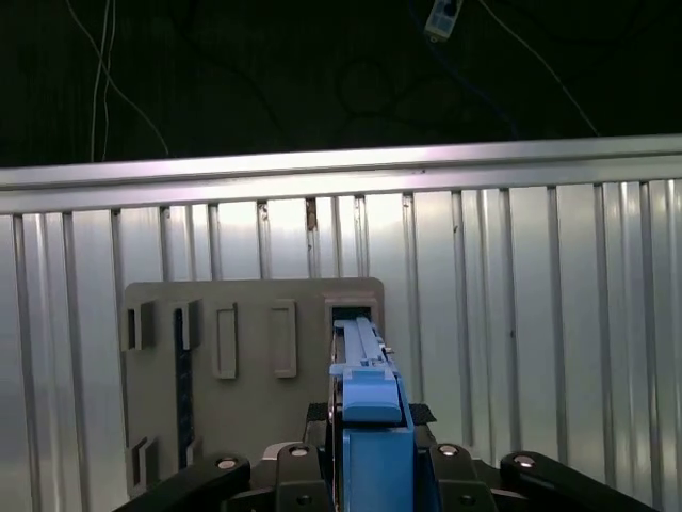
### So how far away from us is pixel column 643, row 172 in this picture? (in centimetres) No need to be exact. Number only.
35

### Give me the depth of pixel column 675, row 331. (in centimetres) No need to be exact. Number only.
35

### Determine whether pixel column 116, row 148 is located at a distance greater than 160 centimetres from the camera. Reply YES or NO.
NO

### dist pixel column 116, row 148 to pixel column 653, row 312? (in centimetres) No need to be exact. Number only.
123

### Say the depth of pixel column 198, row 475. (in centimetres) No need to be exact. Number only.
10

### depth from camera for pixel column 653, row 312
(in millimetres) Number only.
349

